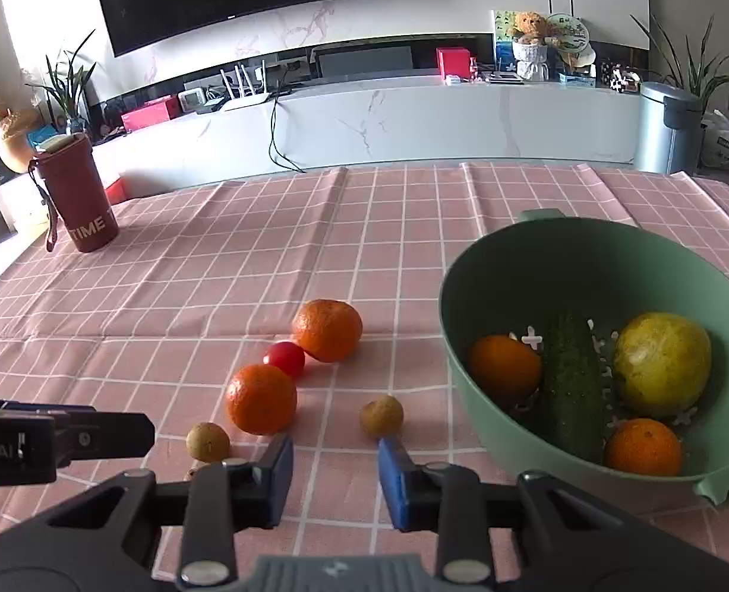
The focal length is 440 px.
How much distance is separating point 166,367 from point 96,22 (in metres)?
2.135

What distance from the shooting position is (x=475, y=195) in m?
0.490

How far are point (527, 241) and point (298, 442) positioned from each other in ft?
0.628

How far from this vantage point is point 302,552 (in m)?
0.198

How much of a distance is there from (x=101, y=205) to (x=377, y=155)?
133.5cm

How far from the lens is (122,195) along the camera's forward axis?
1815 millimetres

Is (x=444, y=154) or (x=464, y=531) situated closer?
(x=464, y=531)

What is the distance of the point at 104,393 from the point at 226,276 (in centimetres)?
16.5

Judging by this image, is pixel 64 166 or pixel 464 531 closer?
pixel 464 531

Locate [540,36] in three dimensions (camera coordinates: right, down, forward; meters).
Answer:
(0.719, -1.060, 1.478)

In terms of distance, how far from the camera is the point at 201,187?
62.8cm

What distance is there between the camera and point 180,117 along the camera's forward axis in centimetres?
176.4

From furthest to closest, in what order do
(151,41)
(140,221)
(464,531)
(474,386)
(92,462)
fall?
(151,41)
(140,221)
(92,462)
(474,386)
(464,531)

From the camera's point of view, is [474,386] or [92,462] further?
[92,462]

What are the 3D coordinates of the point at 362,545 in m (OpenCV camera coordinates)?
(0.001, 0.125, 0.199)

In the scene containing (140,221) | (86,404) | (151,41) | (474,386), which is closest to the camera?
(474,386)

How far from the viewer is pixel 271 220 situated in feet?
1.647

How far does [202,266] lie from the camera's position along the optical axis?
0.439 metres

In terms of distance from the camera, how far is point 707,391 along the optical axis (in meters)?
0.212

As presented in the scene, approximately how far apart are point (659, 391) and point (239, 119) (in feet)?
5.798

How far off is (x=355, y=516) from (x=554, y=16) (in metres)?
1.962

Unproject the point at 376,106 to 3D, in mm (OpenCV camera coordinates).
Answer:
(55, -725, 1596)

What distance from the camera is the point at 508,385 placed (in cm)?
22.8
